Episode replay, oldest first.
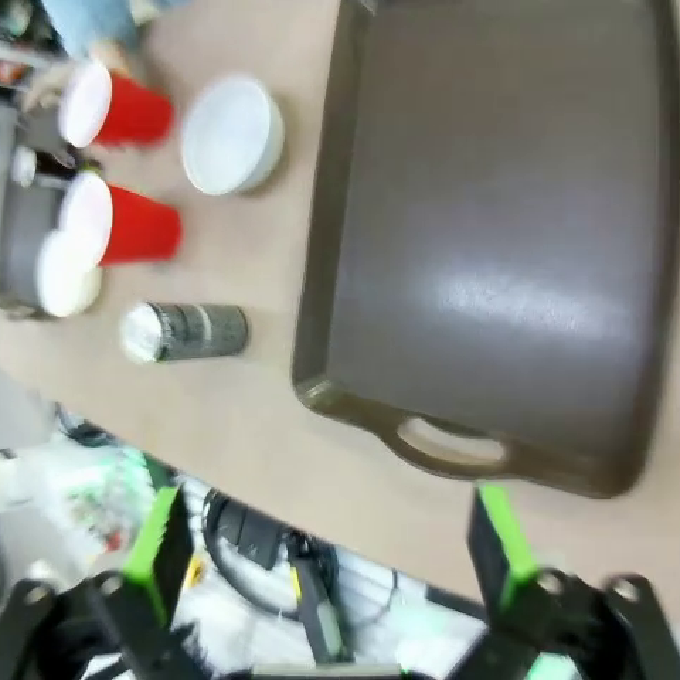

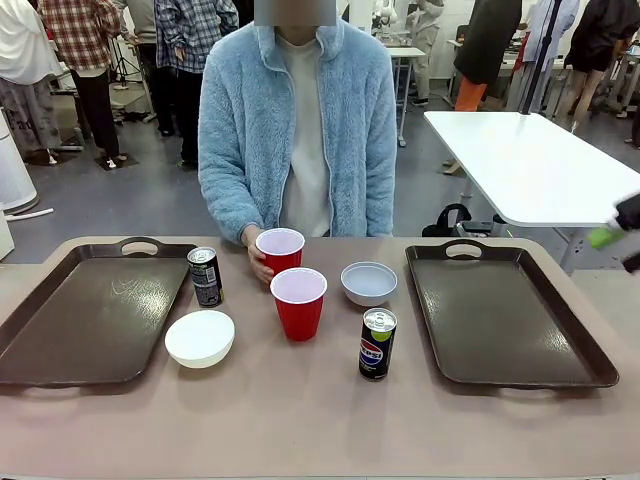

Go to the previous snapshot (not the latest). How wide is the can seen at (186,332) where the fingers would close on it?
48 millimeters
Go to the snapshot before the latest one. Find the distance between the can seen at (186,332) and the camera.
429 millimeters
